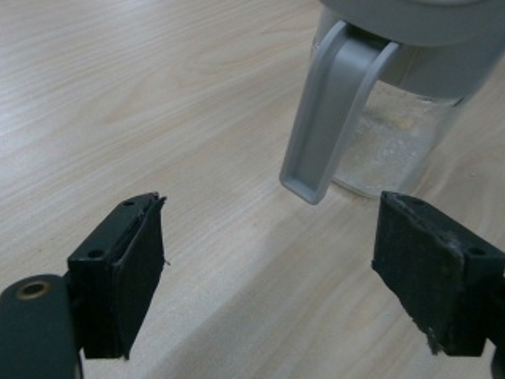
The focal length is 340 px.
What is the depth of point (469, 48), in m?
0.121
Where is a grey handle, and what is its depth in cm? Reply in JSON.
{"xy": [351, 59], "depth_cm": 11.5}
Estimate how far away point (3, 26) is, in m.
0.267
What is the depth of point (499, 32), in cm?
12.1
